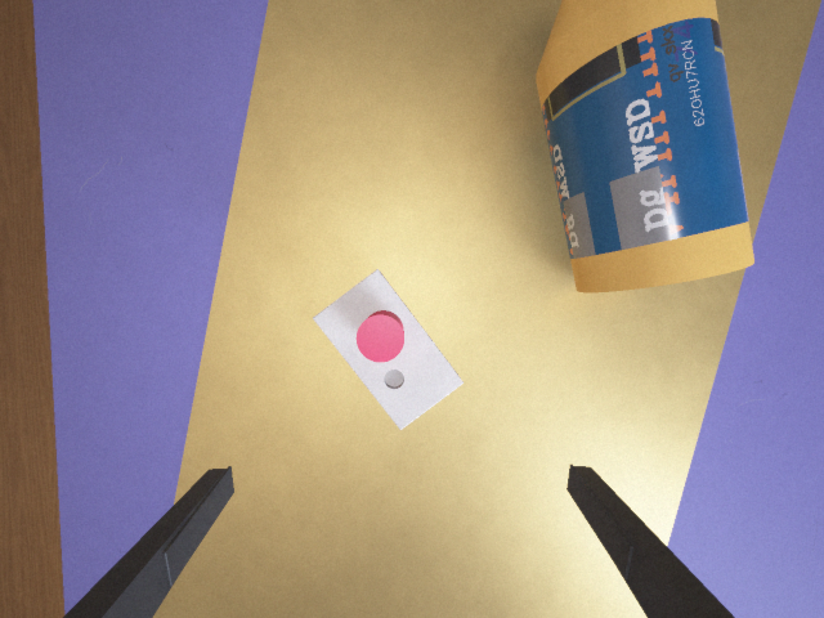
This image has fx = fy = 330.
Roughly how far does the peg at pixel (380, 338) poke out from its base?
2.4 cm
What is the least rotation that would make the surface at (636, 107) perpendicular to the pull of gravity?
33°
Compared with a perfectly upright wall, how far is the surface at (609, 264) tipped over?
27°
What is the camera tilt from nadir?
4°
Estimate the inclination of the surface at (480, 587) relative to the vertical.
90°
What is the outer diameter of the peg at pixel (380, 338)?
1.9 cm
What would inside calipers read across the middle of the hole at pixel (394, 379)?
0.9 cm
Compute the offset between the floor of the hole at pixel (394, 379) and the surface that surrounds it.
0.4 cm
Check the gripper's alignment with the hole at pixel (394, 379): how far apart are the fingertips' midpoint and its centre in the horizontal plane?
1.4 cm
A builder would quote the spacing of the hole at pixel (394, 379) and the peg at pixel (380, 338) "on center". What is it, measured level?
2.3 cm
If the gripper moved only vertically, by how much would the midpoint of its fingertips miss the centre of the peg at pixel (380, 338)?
3.8 cm
